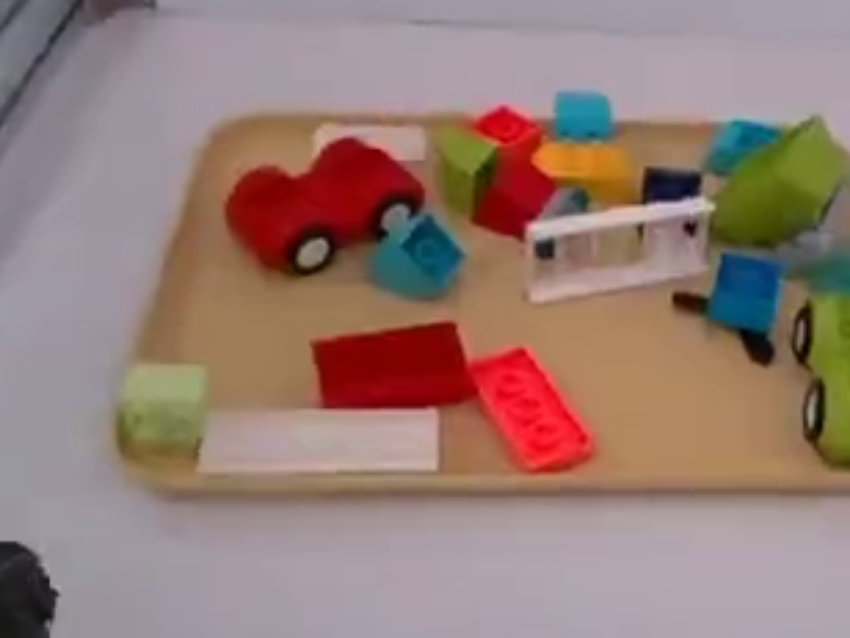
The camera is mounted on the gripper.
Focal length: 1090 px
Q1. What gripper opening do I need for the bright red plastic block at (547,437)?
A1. About 0.031 m

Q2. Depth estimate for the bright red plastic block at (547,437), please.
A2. About 0.464 m

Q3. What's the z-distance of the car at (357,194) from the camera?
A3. About 0.556 m

